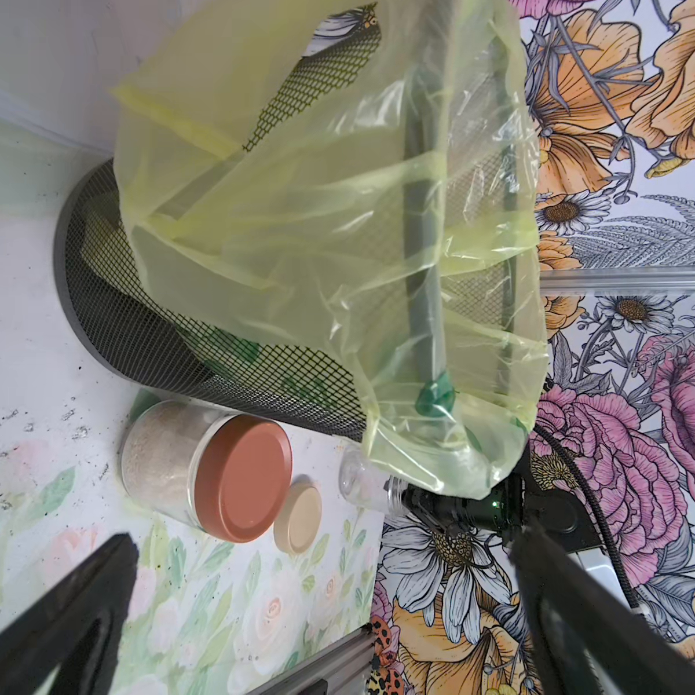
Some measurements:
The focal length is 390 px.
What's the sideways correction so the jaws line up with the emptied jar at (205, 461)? left by 8.4 centimetres
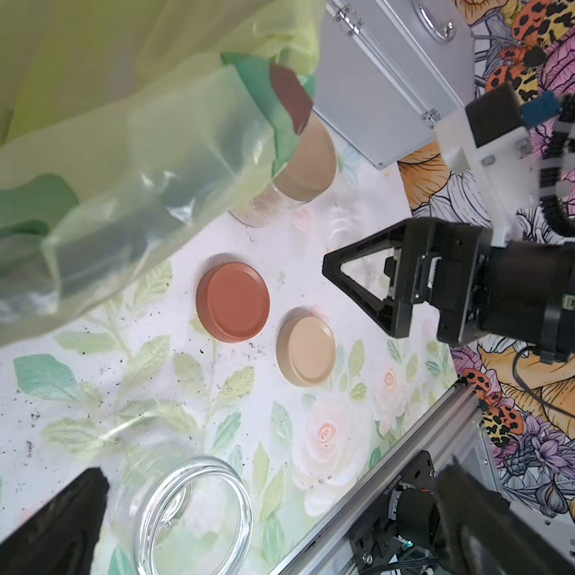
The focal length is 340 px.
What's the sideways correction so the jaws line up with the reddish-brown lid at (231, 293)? left by 4.8 centimetres
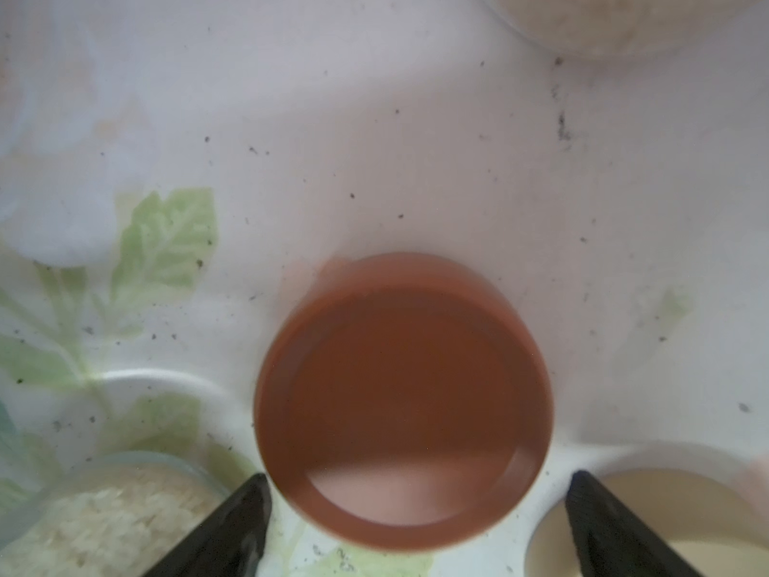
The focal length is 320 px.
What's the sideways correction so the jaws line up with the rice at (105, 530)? left by 9.9 centimetres
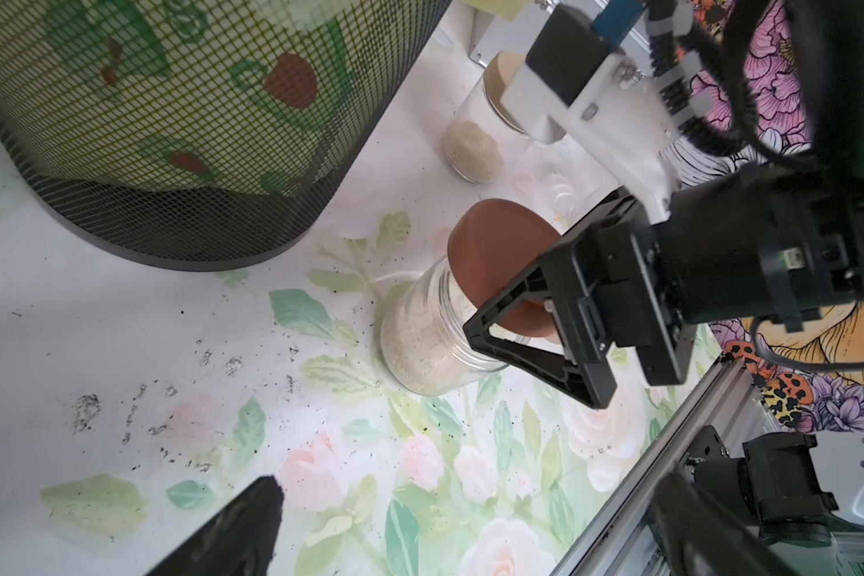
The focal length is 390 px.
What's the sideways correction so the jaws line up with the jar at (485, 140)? right by 1.0 centimetres
